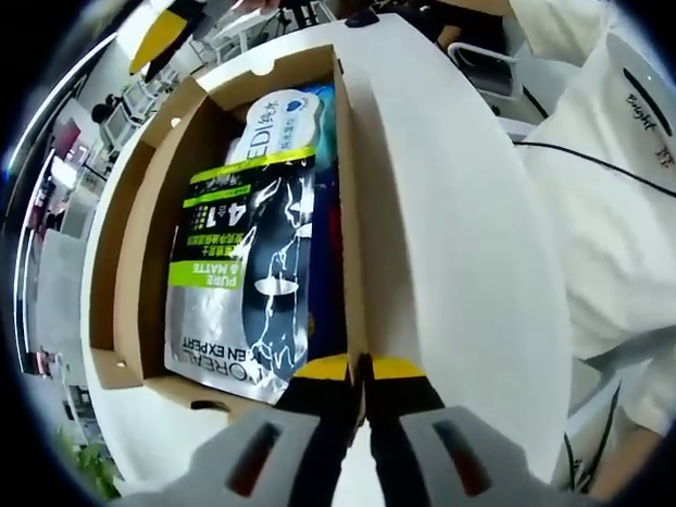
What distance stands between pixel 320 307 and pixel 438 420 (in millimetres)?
83

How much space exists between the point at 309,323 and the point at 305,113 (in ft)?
0.510

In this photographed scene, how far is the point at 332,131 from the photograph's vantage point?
0.516ft

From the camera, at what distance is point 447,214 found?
176mm

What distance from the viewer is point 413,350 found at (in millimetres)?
153

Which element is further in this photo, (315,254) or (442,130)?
(442,130)

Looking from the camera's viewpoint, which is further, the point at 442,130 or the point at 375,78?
the point at 375,78

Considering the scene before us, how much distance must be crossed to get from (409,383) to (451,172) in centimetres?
18.4

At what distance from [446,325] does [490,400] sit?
0.079 metres

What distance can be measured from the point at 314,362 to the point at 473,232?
15.7 cm

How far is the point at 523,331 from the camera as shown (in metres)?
0.131

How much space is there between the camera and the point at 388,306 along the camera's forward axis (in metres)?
0.168

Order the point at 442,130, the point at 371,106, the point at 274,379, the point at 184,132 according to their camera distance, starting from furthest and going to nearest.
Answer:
1. the point at 371,106
2. the point at 442,130
3. the point at 184,132
4. the point at 274,379

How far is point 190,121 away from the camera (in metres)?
0.168

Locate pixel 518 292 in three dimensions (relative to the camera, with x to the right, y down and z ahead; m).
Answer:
(0.146, 0.032, 0.141)

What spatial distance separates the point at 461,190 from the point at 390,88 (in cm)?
17.7

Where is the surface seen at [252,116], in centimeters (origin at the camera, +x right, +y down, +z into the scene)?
(-8.1, -12.4, 17.3)

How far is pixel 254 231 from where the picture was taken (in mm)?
134

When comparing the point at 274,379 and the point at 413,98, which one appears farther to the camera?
the point at 413,98

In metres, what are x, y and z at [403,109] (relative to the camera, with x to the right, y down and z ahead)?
(0.074, -0.169, 0.222)

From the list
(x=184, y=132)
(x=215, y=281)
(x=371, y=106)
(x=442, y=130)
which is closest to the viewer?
(x=215, y=281)

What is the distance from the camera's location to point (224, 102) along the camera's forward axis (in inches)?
7.88

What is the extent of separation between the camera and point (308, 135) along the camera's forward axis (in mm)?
151
